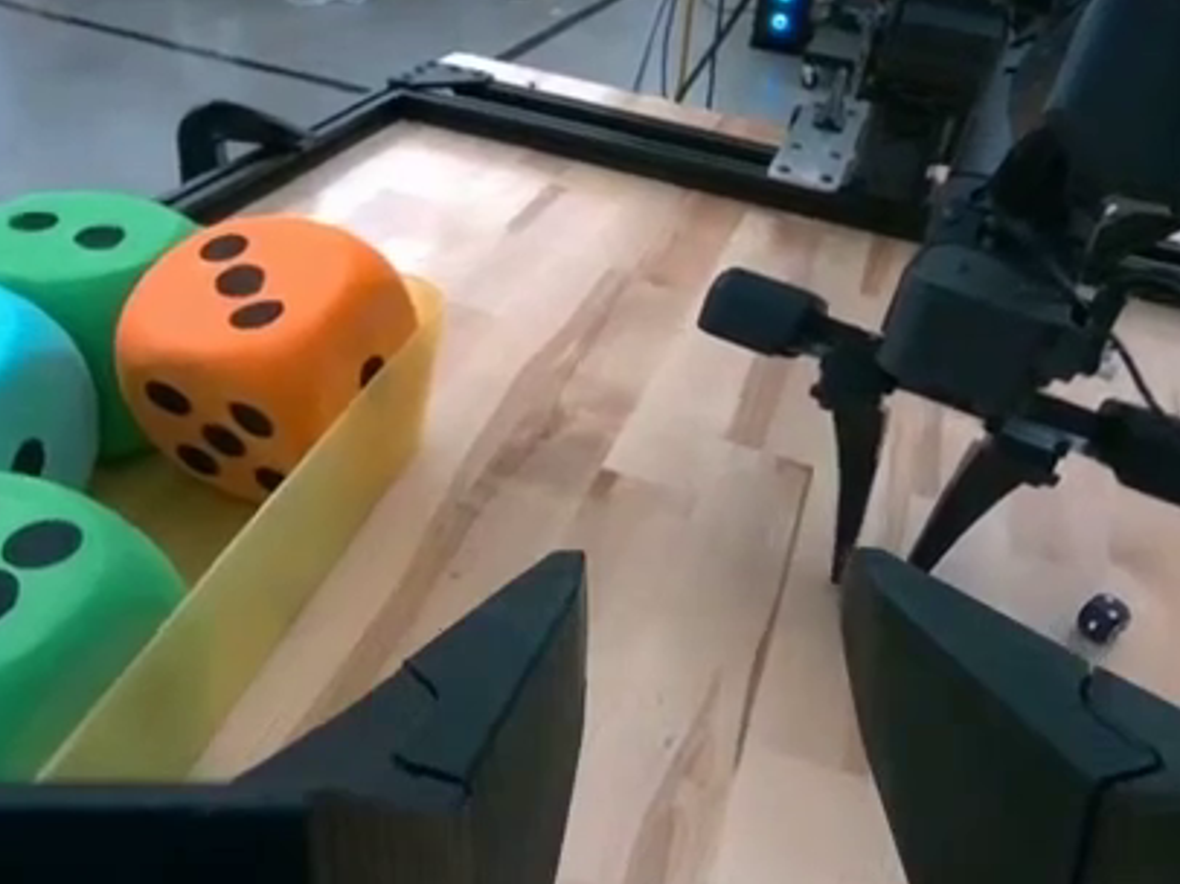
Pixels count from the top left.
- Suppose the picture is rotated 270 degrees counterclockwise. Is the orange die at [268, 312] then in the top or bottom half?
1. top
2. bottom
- 1
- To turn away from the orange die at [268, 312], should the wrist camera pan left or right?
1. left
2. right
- 2
